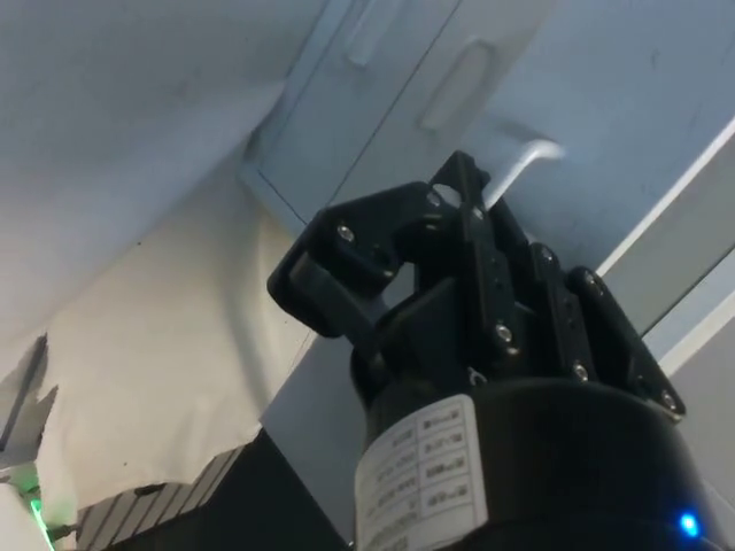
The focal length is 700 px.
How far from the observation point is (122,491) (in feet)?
3.000

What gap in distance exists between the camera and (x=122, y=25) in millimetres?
427

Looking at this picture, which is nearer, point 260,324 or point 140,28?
point 140,28

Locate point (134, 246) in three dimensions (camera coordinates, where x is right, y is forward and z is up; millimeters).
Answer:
(-194, 580, 35)

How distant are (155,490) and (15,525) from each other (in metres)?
0.340

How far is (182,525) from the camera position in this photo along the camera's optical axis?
44.69 inches

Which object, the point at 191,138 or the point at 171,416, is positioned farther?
the point at 171,416

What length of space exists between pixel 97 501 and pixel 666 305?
750mm

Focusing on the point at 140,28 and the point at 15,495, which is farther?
the point at 15,495

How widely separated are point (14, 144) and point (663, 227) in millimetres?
389

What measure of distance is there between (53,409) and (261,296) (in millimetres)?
230

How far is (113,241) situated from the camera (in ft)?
1.751

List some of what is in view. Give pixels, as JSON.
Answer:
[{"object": "slim white bar handle", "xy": [523, 161]}]

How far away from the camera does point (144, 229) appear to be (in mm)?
536

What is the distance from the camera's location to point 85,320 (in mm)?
605

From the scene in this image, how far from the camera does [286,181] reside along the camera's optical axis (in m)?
0.562

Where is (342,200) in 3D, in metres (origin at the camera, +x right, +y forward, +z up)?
(-0.021, 0.530, 0.067)

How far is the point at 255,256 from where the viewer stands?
69.6cm
